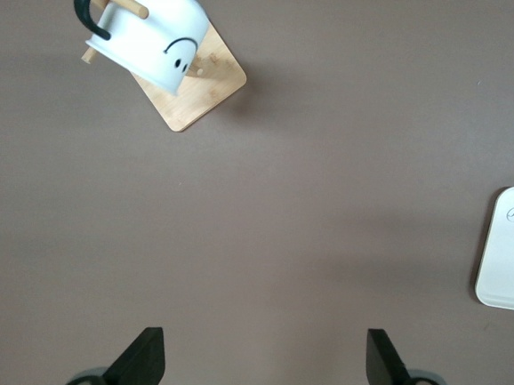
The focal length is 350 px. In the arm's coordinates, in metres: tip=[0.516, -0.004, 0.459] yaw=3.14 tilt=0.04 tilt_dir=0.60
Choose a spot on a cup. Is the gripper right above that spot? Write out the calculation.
Cup: at (155, 40)
Going straight down, the gripper lands at: (290, 223)
Error right in the picture: about -0.113 m
Error up in the picture: about 0.211 m
Picture right, in the arm's axes = (cos(yaw), sin(yaw)) = (cos(3.14), sin(3.14)) = (-1.000, 0.002)
Picture up, in the arm's axes = (-sin(yaw), cos(yaw)) = (-0.002, -1.000)
Move = error right * picture right + error up * picture up = -0.113 * (-1.000, 0.002) + 0.211 * (-0.002, -1.000) = (0.113, -0.211) m
Goal = tip + move = (0.516, -0.004) + (0.113, -0.211) = (0.629, -0.215) m
Length of the move = sqrt(0.113^2 + (-0.211)^2) = 0.239 m
Lined up (within 0.02 m)? 0.239 >= 0.02, so no
